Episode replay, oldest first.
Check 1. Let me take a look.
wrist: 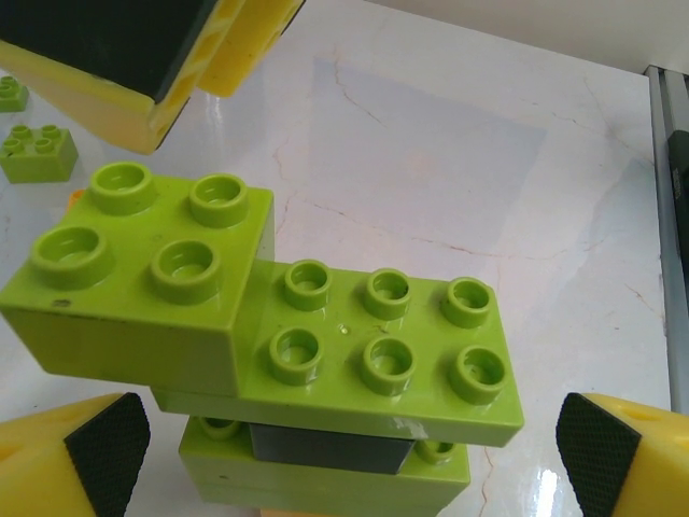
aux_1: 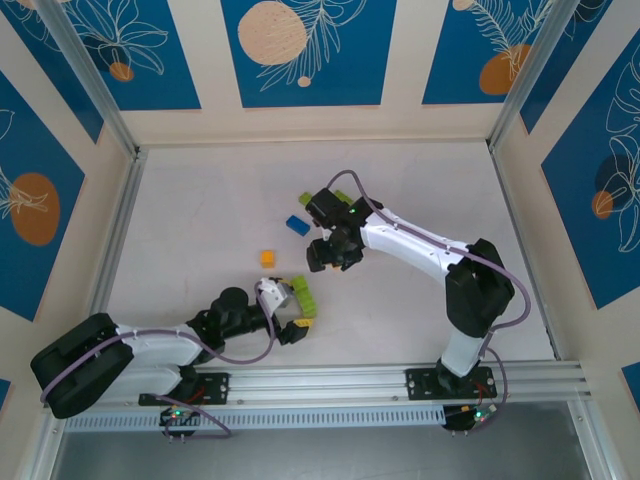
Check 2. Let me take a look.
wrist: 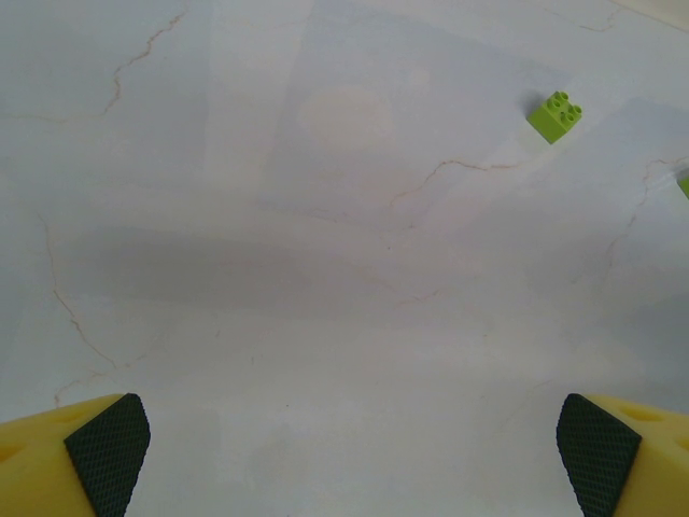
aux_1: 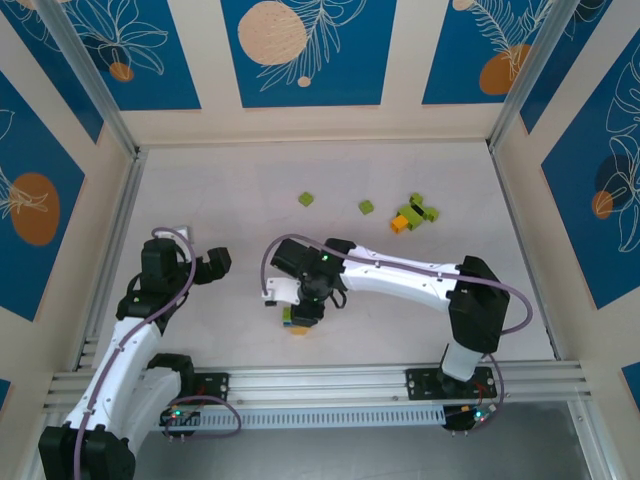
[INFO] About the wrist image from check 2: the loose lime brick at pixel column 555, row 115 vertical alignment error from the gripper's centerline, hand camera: 3 centimetres up
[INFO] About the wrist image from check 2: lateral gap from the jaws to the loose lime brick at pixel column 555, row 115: 17 centimetres right
